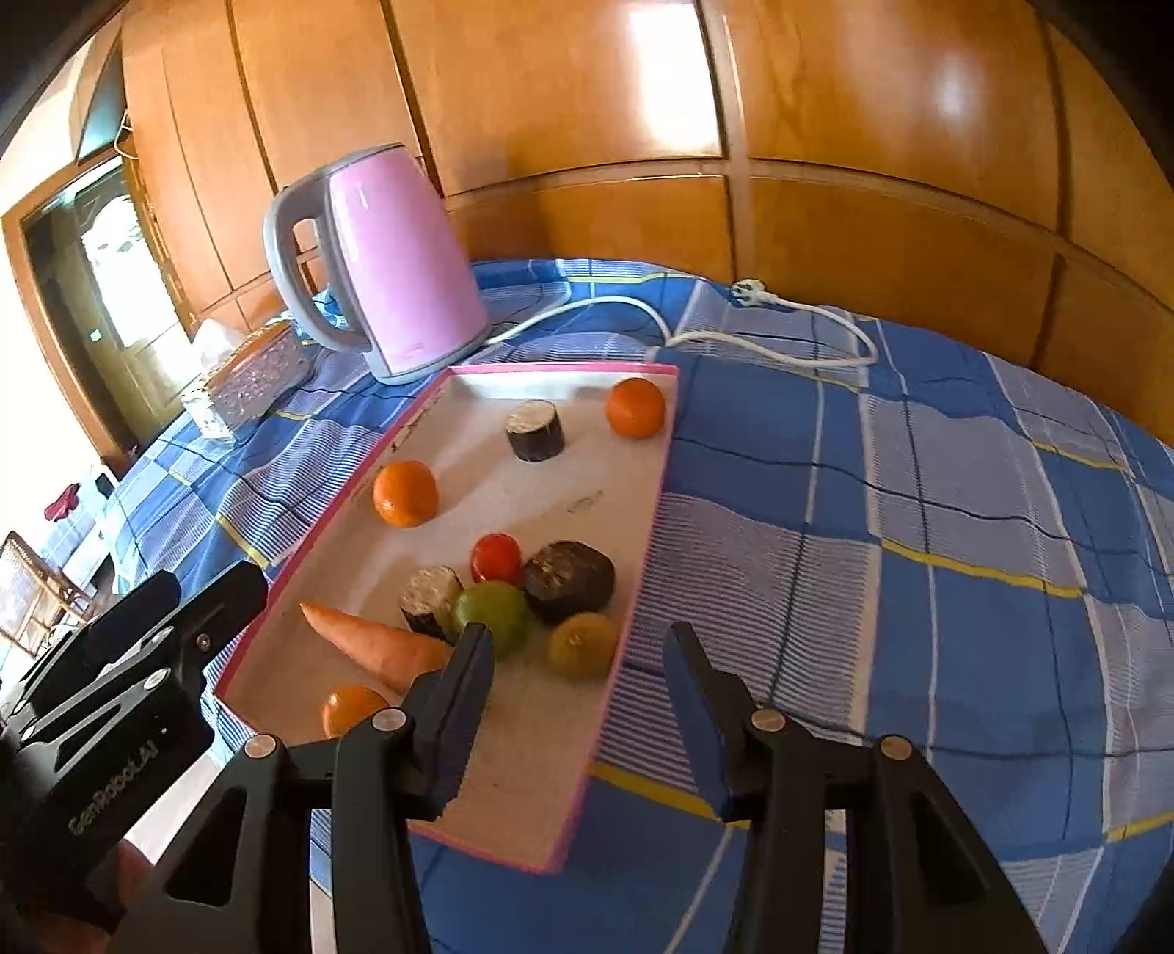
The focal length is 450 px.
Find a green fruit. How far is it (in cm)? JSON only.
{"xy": [495, 604], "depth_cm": 17.8}
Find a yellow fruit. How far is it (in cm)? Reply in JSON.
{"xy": [580, 647], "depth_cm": 16.7}
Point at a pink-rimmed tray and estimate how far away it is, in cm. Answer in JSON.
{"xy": [515, 809], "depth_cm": 14.1}
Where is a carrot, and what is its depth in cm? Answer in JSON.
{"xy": [393, 654], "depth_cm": 16.7}
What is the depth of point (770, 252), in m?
0.38
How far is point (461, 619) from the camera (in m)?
0.18
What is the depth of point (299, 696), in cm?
18.3
